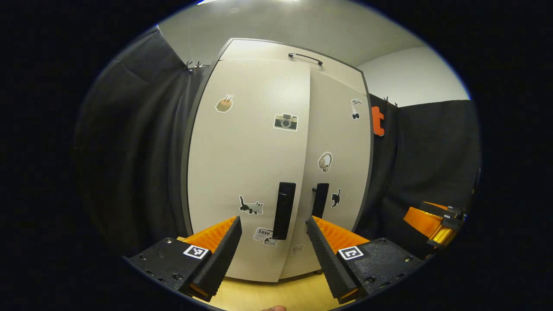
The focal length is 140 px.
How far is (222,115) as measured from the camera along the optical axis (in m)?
0.204

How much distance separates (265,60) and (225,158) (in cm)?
23.4

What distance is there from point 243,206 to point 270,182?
0.064 metres

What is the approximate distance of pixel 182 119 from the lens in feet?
1.735

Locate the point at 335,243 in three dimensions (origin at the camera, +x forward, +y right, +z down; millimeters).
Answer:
(82, 48, 78)

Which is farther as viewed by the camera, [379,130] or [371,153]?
[379,130]

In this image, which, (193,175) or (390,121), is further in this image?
(390,121)

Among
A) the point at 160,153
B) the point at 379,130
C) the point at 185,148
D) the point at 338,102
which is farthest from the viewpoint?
the point at 379,130

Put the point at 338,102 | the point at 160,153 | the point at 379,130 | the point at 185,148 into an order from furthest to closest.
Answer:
the point at 379,130 → the point at 160,153 → the point at 338,102 → the point at 185,148

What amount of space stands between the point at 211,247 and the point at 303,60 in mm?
422

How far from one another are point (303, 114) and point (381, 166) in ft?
2.579

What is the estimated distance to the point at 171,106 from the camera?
1.663 ft

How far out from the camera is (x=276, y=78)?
0.218 meters

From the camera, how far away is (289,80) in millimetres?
222

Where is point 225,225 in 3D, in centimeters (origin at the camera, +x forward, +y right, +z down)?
(12.0, -5.2, 8.0)

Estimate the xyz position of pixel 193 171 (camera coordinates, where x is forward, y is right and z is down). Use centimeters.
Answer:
(19.5, -13.3, 2.7)

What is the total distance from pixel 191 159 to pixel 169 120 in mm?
528

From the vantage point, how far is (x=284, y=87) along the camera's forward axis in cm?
22.0

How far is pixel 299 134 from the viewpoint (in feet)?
0.723

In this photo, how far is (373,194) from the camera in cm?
65.1

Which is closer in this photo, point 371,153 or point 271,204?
point 271,204

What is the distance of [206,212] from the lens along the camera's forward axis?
196mm

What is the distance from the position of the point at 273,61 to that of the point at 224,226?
324 millimetres
